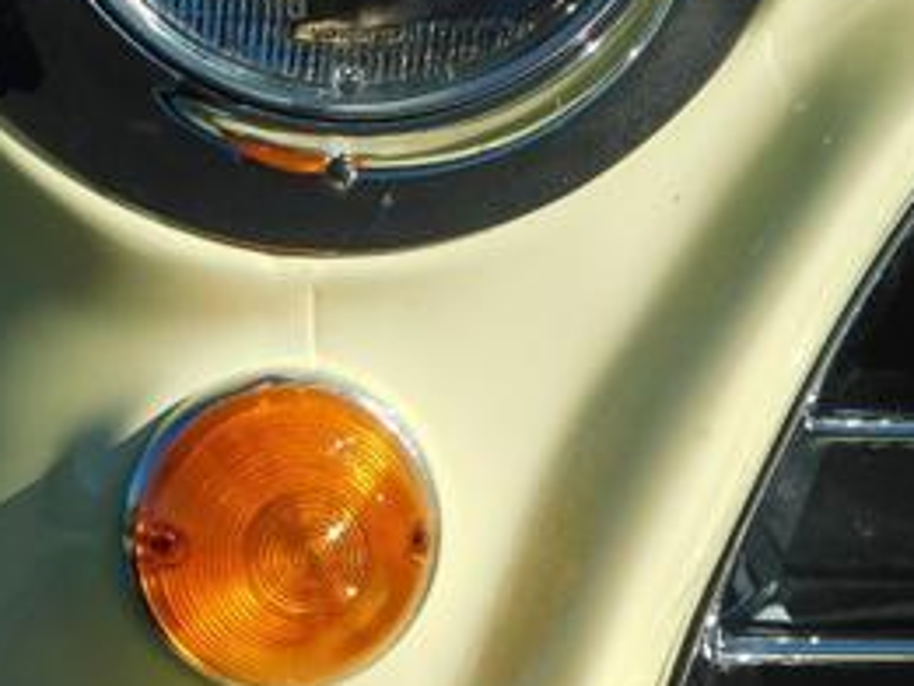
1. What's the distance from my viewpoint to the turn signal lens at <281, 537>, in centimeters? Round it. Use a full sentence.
From the lens, the turn signal lens at <281, 537> is about 94 centimeters away.
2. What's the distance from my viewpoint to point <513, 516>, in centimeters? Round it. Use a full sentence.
From the lens, point <513, 516> is about 97 centimeters away.
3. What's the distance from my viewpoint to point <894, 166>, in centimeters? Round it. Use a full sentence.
From the lens, point <894, 166> is about 98 centimeters away.
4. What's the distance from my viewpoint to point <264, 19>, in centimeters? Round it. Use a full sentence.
From the lens, point <264, 19> is about 96 centimeters away.
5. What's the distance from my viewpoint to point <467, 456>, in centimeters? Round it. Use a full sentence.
From the lens, point <467, 456> is about 96 centimeters away.
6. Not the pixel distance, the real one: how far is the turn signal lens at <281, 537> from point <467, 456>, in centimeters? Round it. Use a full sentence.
Taking depth into account, the turn signal lens at <281, 537> and point <467, 456> are 6 centimeters apart.
